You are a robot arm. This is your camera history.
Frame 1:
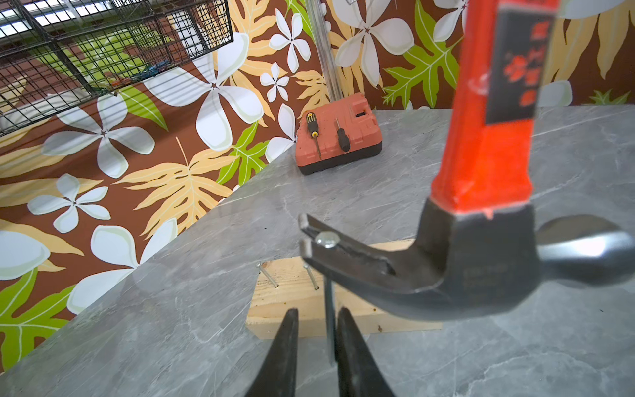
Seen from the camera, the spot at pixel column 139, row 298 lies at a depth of 396 mm.
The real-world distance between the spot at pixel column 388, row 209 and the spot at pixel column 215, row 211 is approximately 399 mm.
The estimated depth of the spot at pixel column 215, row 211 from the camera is 534 mm.
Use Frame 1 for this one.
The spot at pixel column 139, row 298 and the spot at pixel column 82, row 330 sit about 102 mm from each other.
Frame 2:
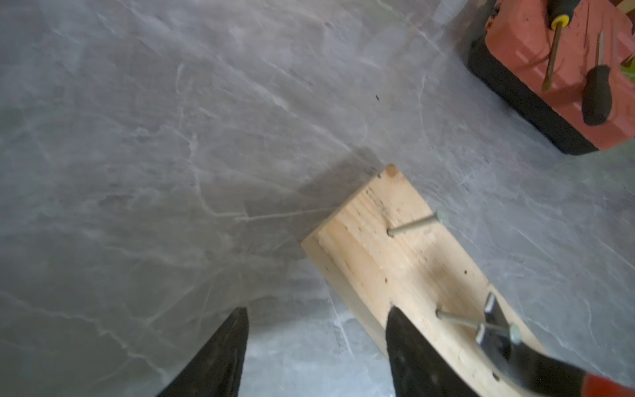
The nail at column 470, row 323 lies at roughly 115 mm from the camera.
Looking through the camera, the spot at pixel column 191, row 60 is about 181 mm away.
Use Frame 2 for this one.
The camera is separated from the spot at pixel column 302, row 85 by 206 mm.
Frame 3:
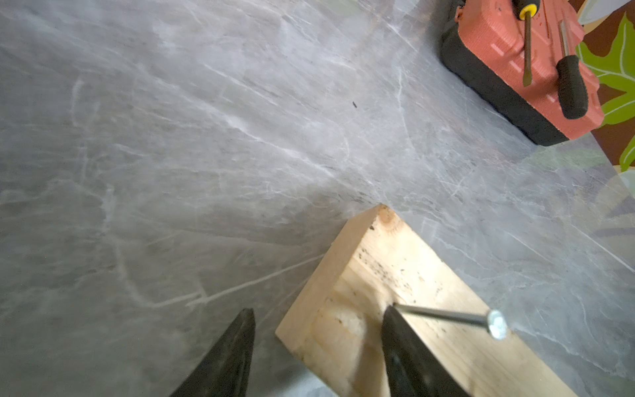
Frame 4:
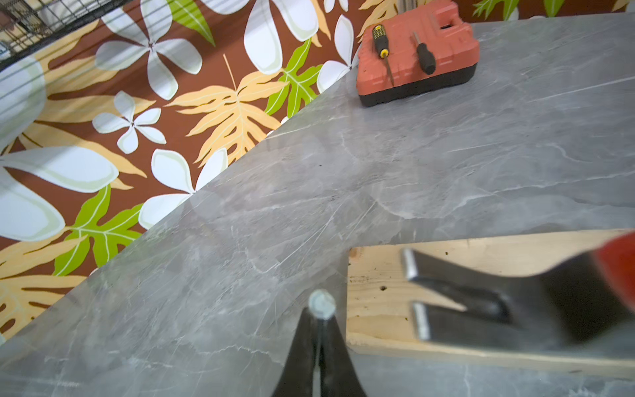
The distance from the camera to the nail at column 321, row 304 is 236 mm.
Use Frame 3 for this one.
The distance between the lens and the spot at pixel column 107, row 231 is 105 mm.
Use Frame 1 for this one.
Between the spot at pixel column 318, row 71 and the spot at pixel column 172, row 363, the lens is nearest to the spot at pixel column 172, row 363.
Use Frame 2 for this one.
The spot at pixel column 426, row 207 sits 154 mm from the camera.
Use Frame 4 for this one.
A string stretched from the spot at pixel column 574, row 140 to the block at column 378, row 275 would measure 265 mm.
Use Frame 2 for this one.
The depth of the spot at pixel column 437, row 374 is 62 mm.
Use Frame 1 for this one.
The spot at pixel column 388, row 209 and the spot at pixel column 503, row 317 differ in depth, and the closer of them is the spot at pixel column 503, row 317.
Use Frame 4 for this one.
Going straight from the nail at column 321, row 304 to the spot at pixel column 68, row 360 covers 394 mm.
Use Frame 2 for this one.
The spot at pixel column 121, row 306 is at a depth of 126 mm.
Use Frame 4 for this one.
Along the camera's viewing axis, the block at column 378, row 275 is 195 mm out.
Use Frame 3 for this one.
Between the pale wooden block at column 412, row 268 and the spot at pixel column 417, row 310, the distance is 20 mm.
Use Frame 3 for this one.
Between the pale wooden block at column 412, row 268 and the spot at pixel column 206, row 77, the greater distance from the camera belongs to the spot at pixel column 206, row 77.
